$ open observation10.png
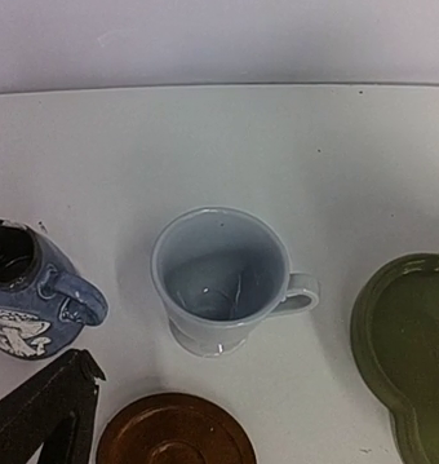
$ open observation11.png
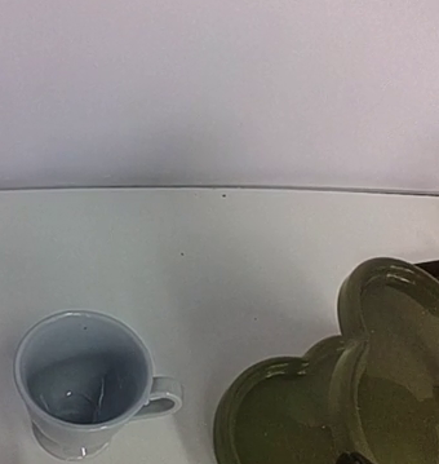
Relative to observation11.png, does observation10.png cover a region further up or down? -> down
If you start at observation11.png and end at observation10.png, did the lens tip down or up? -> down
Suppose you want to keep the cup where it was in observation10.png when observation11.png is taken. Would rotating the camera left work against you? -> no
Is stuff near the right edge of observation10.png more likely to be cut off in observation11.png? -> no
